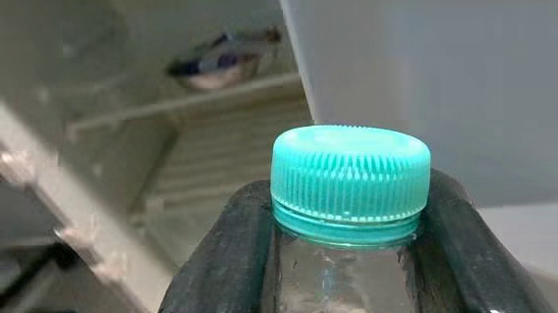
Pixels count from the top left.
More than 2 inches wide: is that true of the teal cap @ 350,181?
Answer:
No.
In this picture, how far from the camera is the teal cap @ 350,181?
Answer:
65 millimeters.
